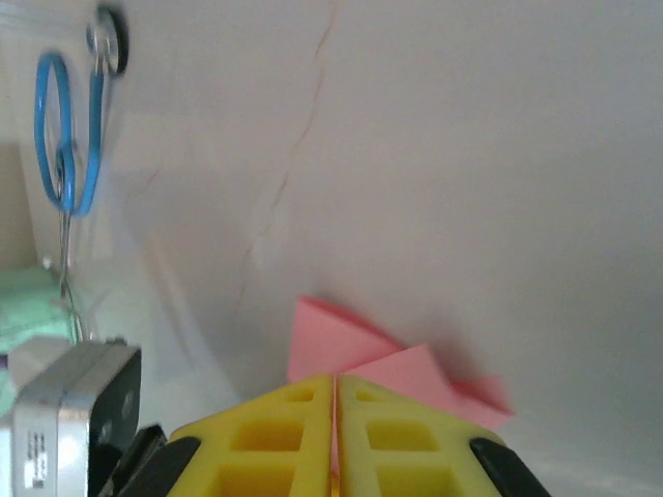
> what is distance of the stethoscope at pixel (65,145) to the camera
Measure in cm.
Roughly 37.8cm.
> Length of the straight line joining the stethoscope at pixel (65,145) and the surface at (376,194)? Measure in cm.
Looks like 36.3cm.
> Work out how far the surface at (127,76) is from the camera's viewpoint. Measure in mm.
Its depth is about 276mm.
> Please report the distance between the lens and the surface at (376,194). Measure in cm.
About 14.0cm.
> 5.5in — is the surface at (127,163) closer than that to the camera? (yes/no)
No
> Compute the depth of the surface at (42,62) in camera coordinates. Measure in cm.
Maybe 40.5cm.
